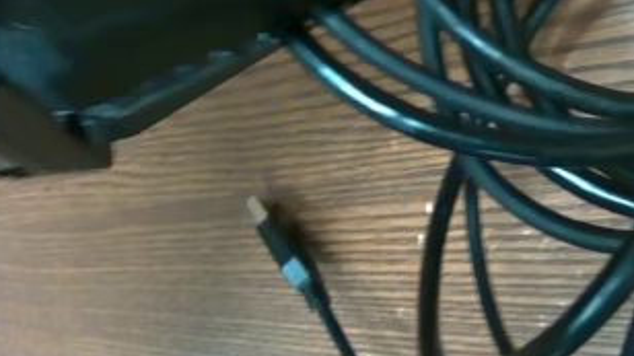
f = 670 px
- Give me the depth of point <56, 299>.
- 37.9cm.
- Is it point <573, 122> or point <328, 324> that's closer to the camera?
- Point <573, 122>.
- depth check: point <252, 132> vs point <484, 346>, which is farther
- Point <252, 132>.
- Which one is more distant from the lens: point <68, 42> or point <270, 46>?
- Point <270, 46>.
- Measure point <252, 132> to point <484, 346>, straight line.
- 11.6cm.
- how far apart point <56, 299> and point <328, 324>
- 20.1cm.
